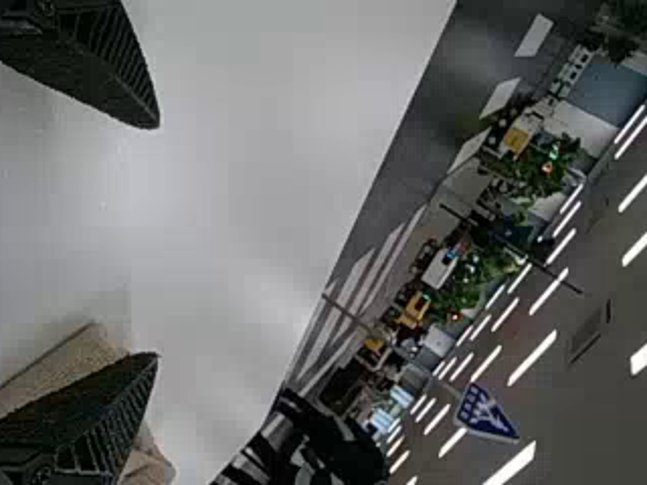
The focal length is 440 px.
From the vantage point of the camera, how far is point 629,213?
238.38 inches

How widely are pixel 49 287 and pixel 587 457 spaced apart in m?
4.411

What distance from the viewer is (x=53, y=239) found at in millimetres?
213

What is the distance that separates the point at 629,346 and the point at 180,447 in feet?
15.022

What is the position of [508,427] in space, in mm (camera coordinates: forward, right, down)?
(3143, 1349, 1348)

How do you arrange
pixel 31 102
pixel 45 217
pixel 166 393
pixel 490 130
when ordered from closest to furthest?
1. pixel 31 102
2. pixel 45 217
3. pixel 166 393
4. pixel 490 130

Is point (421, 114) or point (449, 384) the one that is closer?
point (421, 114)

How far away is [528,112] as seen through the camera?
7597mm

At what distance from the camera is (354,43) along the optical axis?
0.339 meters

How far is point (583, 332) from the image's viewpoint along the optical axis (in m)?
4.969

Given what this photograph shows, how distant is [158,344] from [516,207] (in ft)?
26.616

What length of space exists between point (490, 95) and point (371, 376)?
4947 mm

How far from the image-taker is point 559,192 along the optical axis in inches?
297.25

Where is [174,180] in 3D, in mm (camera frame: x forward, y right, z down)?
(262, -88, -37)

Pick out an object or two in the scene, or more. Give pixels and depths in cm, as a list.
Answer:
- blue sign (486,415): 322.6 cm

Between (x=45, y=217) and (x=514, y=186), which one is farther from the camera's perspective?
(x=514, y=186)

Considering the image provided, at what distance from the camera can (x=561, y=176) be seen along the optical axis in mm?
7444

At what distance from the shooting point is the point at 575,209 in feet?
24.758
